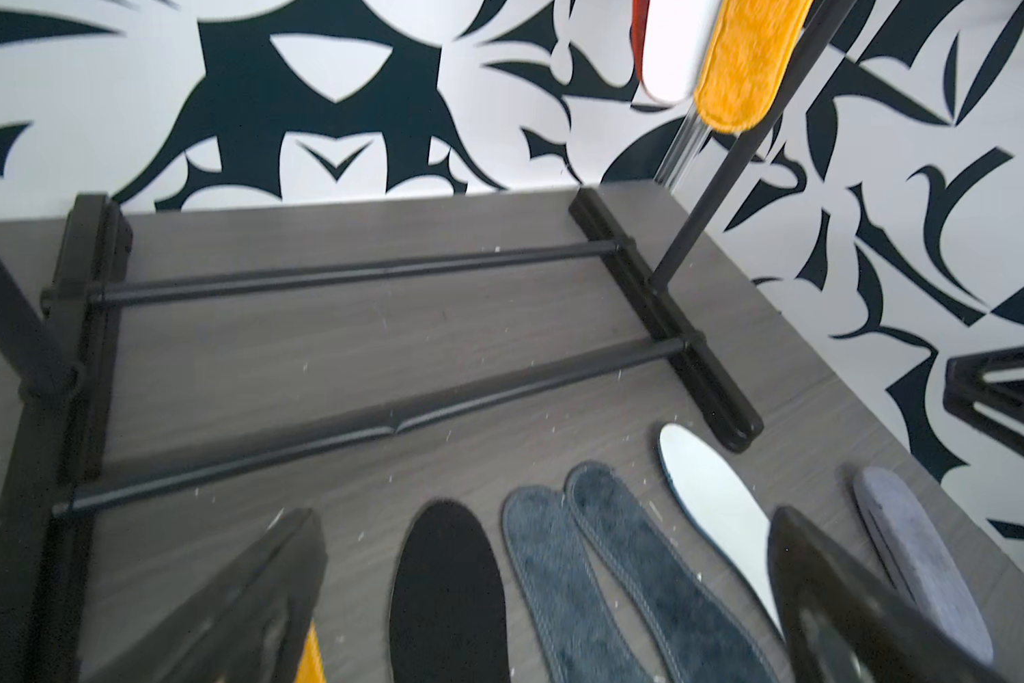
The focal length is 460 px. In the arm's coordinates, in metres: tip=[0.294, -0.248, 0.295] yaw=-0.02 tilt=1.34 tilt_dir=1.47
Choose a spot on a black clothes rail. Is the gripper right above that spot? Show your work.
Black clothes rail: pixel (22, 640)
Spot straight below the gripper: below the image
Offset right in the image ≈ -0.190 m
Offset up in the image ≈ 0.023 m
Image right, in the arm's axes = (cos(yaw), sin(yaw)) = (cos(-0.02), sin(-0.02)) = (1.000, -0.020)
Image up, in the arm's axes = (-sin(yaw), cos(yaw)) = (0.020, 1.000)
Move = offset right * image right + offset up * image up = -0.190 * (1.000, -0.020) + 0.023 * (0.020, 1.000) = (-0.190, 0.027) m
Goal = tip + move = (0.294, -0.248) + (-0.190, 0.027) = (0.104, -0.221) m
Distance to move = sqrt((-0.190)^2 + 0.027^2) = 0.192 m
Lined up (within 0.02 m)? 0.192 >= 0.02, so no
